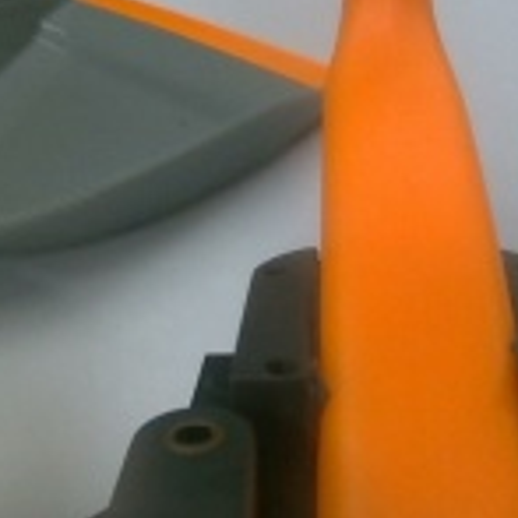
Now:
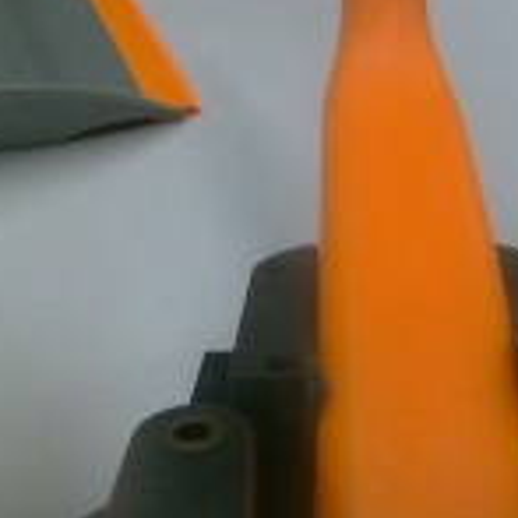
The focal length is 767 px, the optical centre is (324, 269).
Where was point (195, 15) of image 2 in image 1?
[288, 19]
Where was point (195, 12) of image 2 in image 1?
[285, 16]
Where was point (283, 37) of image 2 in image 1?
hidden
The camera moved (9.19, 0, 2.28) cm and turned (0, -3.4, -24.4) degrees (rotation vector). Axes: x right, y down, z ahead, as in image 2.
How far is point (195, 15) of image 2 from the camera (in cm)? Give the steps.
Same point in image 1: (288, 19)
Lens distortion: small
Corrected for the turn = (288, 19) rotated by (0, 3.4, 24.4) degrees = (439, 35)
Disparity in x = 439 - 195 = 244 px
Pixels from centre = 439 - 324 = 115 px
Depth = (focal length · move right - pixels from centre · move ahead) / disparity = (767 · 9.19 - 115 · 2.28) / 244 = (7048.73 - 262.2) / 244 = 6786.53 / 244 = 27.8 cm
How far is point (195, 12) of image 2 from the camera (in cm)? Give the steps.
Same point in image 1: (285, 16)
Lens distortion: small
Corrected for the turn = (285, 16) rotated by (0, 3.4, 24.4) degrees = (437, 31)
Disparity in x = 437 - 195 = 242 px
Pixels from centre = 437 - 324 = 113 px
Depth = (focal length · move right - pixels from centre · move ahead) / disparity = (767 · 9.19 - 113 · 2.28) / 242 = (7048.73 - 257.64) / 242 = 6791.09 / 242 = 28.1 cm
